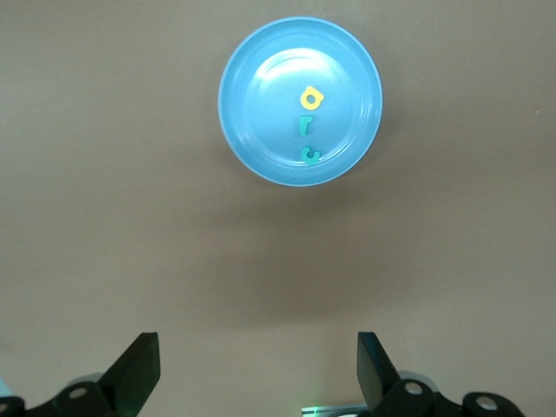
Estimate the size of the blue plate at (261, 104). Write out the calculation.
True size ≈ 19.7 cm
Opposite edges: (300, 17), (300, 186)
Apparent size = 186 − 17 = 169 px
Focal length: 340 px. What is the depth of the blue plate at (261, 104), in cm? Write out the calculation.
Distance = focal length × true size ÷ apparent size = 340 × 19.7 ÷ 169 = 39.6 cm
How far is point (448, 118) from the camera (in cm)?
42.3
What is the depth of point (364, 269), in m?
0.513
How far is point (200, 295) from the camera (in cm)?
55.2
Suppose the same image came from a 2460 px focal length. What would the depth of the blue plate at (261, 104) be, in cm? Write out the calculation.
Distance = focal length × true size ÷ apparent size = 2460 × 19.7 ÷ 169 = 286.8 cm
